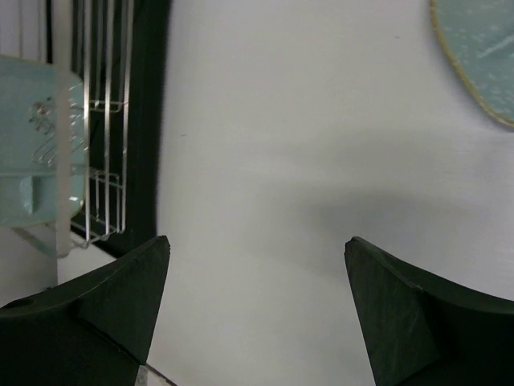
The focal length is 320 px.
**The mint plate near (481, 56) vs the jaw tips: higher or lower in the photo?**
higher

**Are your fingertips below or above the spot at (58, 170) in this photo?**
below

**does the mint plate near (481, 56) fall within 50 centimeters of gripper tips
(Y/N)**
Y

